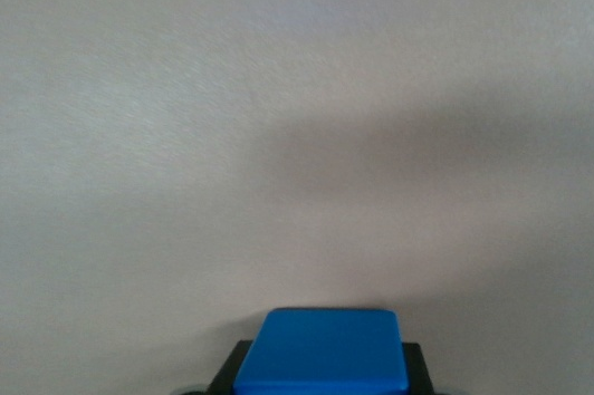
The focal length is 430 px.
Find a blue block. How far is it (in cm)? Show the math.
Location: (321, 388)
Edge pixels: (235, 392), (408, 392)
Size in the image = 408 - 235 = 173 px
Physical size: about 5.0 cm
Distance from the camera = focal length * physical size / size in the image = 430 * 5.0 / 173 = 12.4 cm
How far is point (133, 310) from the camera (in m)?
0.169
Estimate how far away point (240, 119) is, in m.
0.154
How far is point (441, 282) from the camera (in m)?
0.169
